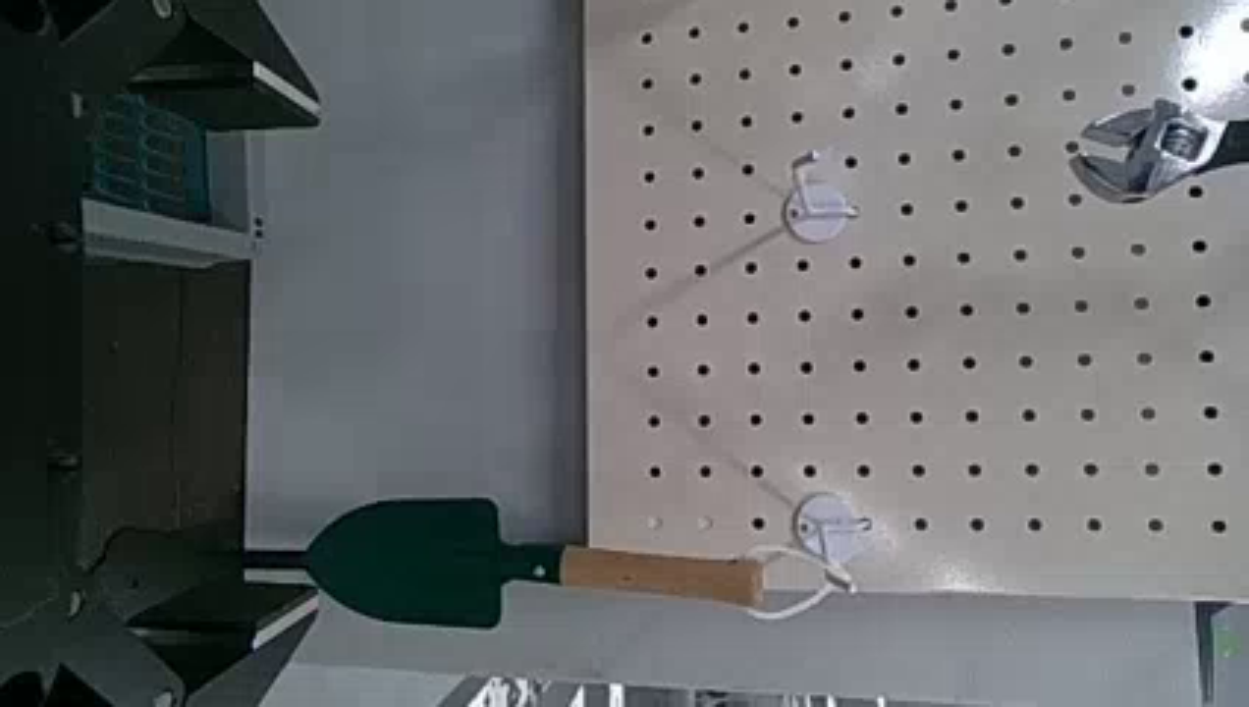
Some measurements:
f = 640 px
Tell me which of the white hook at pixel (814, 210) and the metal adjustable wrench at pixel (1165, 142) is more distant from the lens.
The white hook is further away.
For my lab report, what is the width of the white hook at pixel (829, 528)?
I'd estimate 4.1 cm.
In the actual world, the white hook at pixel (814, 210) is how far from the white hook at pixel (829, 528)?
Roughly 17.8 cm in a straight line.
